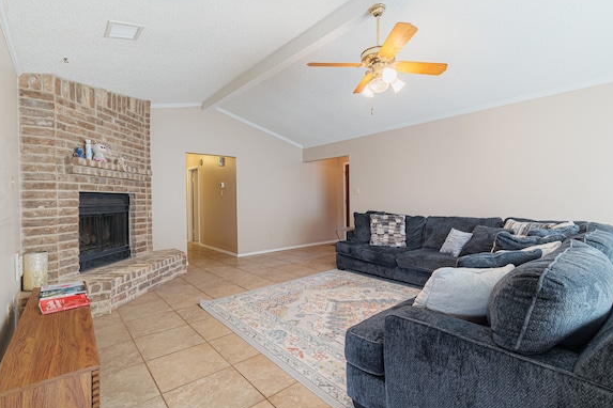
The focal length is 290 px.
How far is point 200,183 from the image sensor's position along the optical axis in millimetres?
6916

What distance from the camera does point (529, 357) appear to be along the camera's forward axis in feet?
2.98

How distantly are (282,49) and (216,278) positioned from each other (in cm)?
304

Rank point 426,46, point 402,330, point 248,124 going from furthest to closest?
1. point 248,124
2. point 426,46
3. point 402,330

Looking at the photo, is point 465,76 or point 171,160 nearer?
point 465,76

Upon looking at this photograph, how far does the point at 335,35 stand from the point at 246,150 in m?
3.46

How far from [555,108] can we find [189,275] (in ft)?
16.7

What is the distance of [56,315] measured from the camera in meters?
1.94

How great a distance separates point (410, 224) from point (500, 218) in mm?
1135

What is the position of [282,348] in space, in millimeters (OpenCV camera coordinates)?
(-173, 1089, 2208)

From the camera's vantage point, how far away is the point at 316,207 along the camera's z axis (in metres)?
6.87

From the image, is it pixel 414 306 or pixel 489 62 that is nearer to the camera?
pixel 414 306

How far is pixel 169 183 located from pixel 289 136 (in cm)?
248

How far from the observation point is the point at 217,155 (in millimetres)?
5327

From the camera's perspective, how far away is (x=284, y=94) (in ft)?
14.2

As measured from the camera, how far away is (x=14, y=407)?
121cm

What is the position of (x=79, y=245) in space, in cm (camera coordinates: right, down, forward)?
(-257, 47, 343)

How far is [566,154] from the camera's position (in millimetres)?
3146

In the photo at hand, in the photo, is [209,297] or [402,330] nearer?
[402,330]

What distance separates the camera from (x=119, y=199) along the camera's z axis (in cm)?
408

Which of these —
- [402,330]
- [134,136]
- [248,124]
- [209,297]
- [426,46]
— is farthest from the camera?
[248,124]

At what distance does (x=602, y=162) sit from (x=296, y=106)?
3.81 meters

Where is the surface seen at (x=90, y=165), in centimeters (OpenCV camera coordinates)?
(-241, -44, 338)
